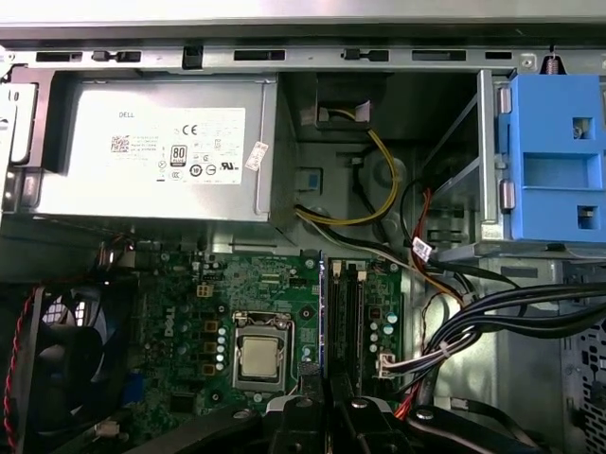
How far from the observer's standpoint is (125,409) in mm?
322

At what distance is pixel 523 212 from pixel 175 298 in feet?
0.91

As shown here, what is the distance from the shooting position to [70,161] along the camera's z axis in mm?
207

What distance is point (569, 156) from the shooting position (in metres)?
0.18

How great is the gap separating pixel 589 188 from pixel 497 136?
0.05 m

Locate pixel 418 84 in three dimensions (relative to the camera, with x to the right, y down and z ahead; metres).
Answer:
(0.066, -0.081, 0.208)

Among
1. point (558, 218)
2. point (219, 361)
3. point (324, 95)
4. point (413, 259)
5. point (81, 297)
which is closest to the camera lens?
point (558, 218)

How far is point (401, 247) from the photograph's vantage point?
32.8 cm

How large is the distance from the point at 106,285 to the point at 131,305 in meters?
0.03

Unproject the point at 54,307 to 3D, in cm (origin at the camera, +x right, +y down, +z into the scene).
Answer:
(-14.1, 4.4, 21.2)

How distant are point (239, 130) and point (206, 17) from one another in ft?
0.19

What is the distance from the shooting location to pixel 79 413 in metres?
0.24

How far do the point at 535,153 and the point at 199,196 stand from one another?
167 mm

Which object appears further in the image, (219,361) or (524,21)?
(219,361)

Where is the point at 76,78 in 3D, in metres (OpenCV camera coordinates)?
(-0.127, -0.087, 0.210)

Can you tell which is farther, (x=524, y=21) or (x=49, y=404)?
(x=49, y=404)

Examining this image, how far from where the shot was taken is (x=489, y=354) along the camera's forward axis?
32.6 cm

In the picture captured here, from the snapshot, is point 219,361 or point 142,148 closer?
point 142,148

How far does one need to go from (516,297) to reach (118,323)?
0.907ft

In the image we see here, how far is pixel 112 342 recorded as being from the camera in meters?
0.27

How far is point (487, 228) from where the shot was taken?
18.2cm

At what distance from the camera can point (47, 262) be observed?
0.23m

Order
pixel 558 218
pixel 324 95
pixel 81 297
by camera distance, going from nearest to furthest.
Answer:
pixel 558 218 < pixel 324 95 < pixel 81 297
